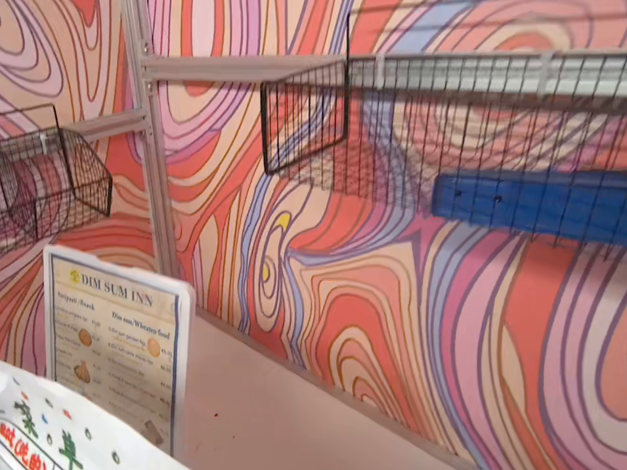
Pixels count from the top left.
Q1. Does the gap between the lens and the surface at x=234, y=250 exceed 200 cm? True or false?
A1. False

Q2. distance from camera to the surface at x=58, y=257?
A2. Approximately 47.3 cm

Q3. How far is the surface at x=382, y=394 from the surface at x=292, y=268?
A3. Approximately 23.0 cm

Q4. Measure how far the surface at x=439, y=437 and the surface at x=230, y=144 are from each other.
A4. Approximately 53.2 cm

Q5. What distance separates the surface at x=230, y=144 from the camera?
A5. Approximately 76.0 cm

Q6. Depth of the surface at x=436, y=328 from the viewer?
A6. Approximately 64.6 cm

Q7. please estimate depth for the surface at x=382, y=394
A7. Approximately 72.2 cm

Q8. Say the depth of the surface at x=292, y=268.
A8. Approximately 76.0 cm

